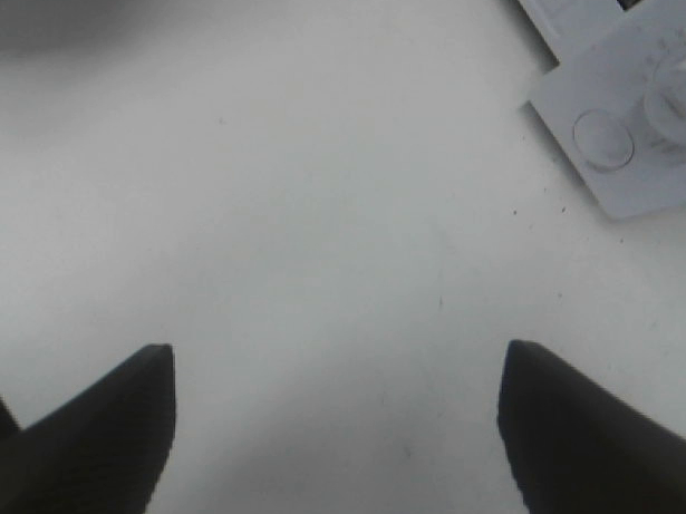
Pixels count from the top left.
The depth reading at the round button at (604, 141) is 0.301 meters.
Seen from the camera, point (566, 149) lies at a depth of 0.325 meters.
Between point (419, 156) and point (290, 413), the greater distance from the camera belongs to point (419, 156).
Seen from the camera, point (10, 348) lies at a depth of 0.254 meters.
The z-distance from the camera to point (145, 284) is 0.272 meters.
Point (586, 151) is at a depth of 0.313 meters.
